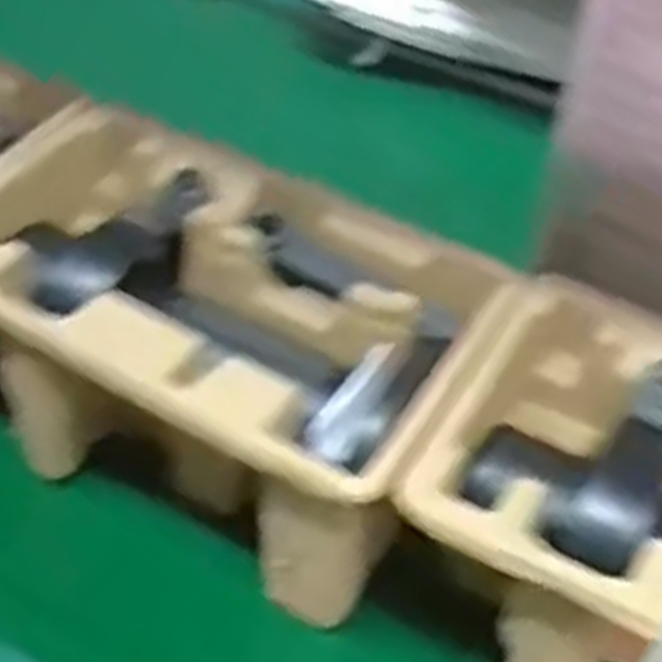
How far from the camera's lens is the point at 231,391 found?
0.458 metres

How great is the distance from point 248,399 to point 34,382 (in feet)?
0.353

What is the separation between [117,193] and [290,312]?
0.398ft

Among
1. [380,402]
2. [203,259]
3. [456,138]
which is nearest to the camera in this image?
[380,402]

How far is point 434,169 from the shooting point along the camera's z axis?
107.5cm

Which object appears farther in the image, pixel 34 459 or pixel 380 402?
pixel 34 459

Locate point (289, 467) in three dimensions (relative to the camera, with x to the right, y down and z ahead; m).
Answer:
(-0.015, 0.048, 0.440)

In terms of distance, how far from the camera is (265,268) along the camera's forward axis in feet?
1.779

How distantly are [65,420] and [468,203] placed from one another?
619 millimetres

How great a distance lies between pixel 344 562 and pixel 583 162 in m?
0.227

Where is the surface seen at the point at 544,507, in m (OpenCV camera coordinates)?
(0.075, 0.062, 0.433)

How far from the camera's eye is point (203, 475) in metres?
0.529

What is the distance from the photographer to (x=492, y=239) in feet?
3.609

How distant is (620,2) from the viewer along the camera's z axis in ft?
1.744

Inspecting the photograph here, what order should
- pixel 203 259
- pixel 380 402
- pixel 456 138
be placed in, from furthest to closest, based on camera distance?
pixel 456 138 > pixel 203 259 > pixel 380 402

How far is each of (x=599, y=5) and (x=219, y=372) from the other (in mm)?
241

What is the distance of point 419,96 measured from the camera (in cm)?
101.6

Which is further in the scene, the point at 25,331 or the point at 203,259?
the point at 203,259

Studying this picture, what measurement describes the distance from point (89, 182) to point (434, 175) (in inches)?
21.11

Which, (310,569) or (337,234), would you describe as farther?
(337,234)

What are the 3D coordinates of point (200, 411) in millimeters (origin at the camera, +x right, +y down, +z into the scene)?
(-48, 30, 459)

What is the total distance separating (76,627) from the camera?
608 mm

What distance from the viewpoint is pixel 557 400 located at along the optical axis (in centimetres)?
51.5
